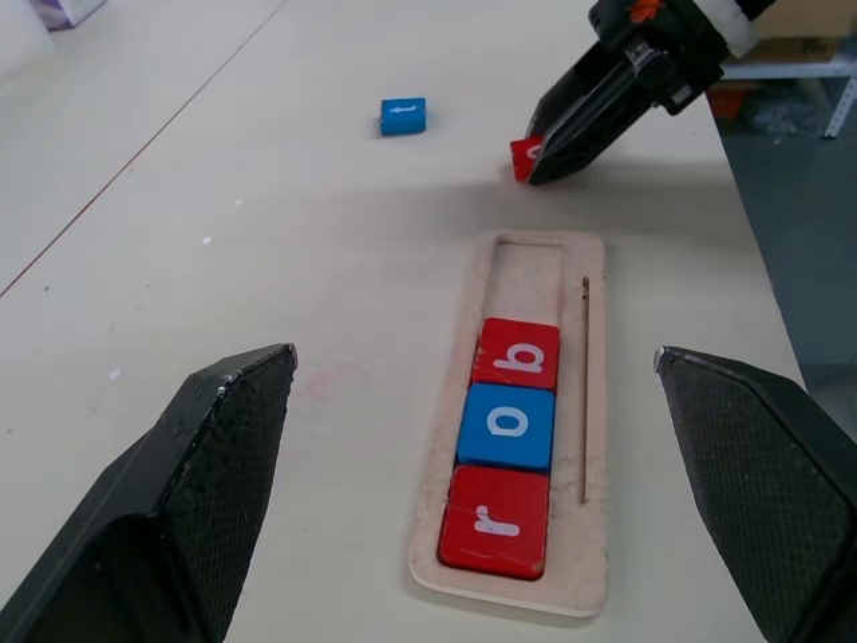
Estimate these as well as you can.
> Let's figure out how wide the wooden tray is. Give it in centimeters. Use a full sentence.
Side to side, the width of the wooden tray is about 5.8 cm.
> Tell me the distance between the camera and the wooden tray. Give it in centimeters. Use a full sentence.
The z-distance from the camera to the wooden tray is 23.2 cm.
